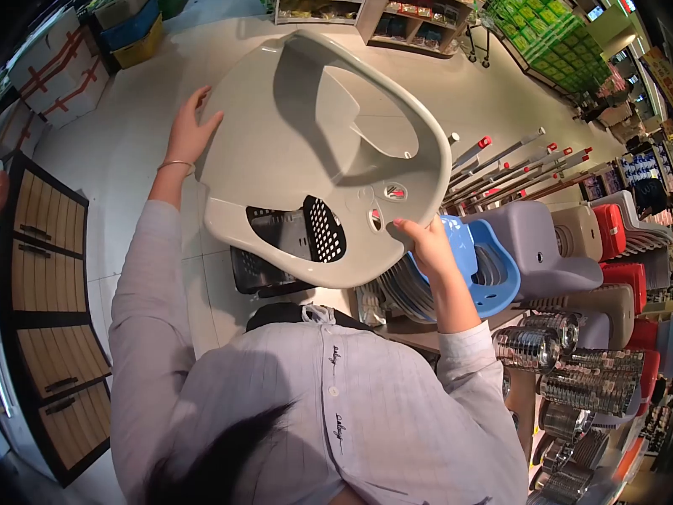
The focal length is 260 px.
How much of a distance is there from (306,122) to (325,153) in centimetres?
7.0

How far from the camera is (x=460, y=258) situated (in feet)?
2.894

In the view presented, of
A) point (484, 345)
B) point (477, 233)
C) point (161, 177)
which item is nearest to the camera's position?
point (161, 177)

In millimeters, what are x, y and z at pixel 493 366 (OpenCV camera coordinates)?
(241, 174, 318)

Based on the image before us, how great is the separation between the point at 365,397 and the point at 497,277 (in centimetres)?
74.5

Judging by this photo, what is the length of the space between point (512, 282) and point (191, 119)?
0.907 m

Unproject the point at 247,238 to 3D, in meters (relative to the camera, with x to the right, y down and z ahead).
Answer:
(-0.148, -0.023, 0.413)

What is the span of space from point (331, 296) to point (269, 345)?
1104 millimetres

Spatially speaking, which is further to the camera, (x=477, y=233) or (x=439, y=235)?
(x=477, y=233)

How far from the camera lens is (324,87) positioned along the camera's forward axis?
37.7 cm

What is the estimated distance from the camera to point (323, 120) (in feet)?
1.358

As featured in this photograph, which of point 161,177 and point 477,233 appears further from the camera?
point 477,233

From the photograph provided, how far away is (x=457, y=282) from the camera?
33.8cm

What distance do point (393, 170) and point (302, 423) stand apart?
1.190 ft

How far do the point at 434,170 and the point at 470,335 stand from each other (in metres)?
0.247

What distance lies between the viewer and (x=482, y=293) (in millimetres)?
733

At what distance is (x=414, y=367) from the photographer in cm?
27.8

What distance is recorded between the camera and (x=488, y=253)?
80.2 centimetres

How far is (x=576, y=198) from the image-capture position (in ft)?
6.954

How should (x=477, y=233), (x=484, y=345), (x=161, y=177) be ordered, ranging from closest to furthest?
(x=161, y=177)
(x=484, y=345)
(x=477, y=233)

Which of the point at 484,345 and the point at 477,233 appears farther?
the point at 477,233

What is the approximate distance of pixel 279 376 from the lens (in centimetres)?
23.1

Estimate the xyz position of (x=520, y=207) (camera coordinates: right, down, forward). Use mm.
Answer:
(693, -174, 794)
